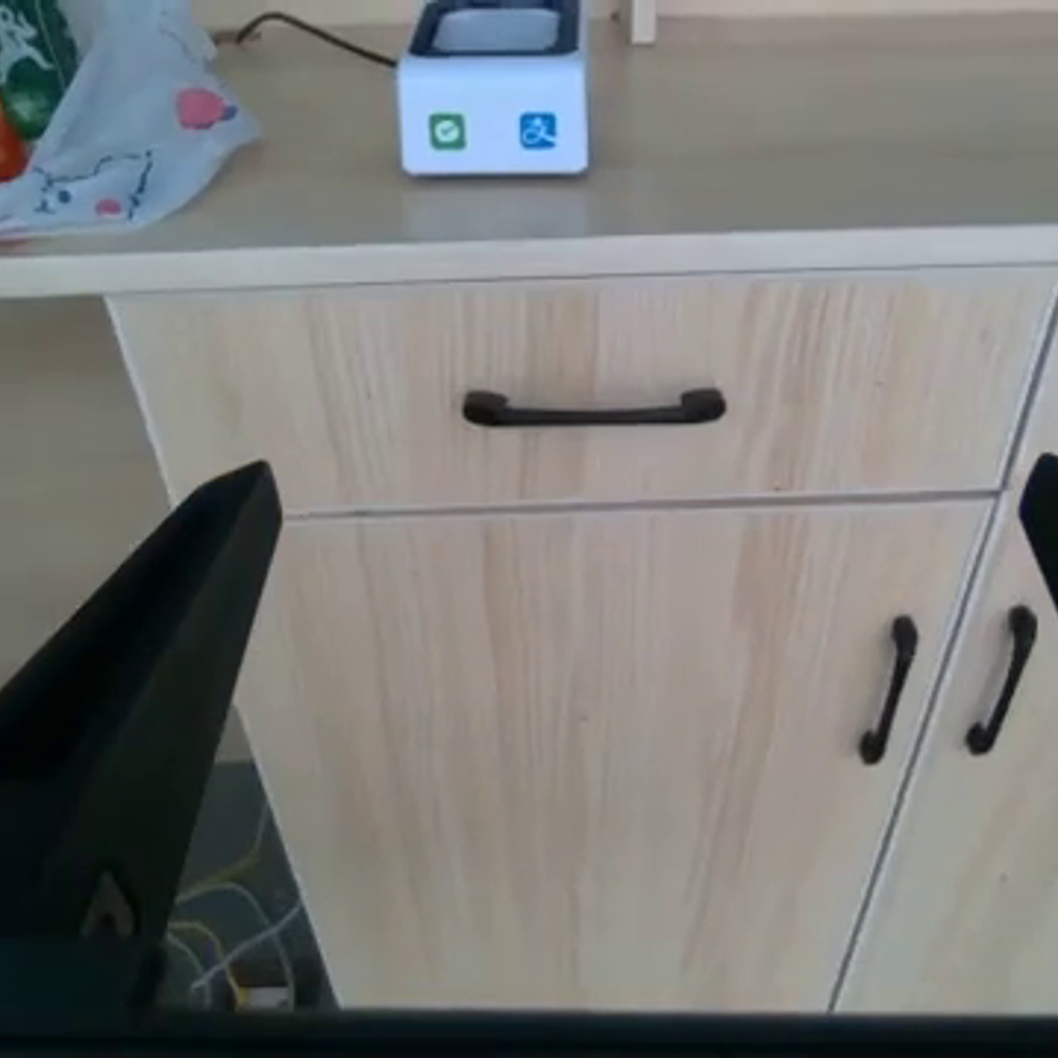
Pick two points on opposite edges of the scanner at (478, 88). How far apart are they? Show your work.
True size ≈ 9.3 cm
Edge pixels: (398, 88), (586, 88)
Size in pixels = 586 − 398 = 188 px
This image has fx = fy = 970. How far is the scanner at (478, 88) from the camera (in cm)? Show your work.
Depth = focal length × true size ÷ size in pixels = 970 × 9.3 ÷ 188 = 48.0 cm
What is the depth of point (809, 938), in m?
0.880
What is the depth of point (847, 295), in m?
0.471
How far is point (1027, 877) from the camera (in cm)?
84.8
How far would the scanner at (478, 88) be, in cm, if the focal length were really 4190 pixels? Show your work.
Depth = focal length × true size ÷ size in pixels = 4190 × 9.3 ÷ 188 = 207.3 cm
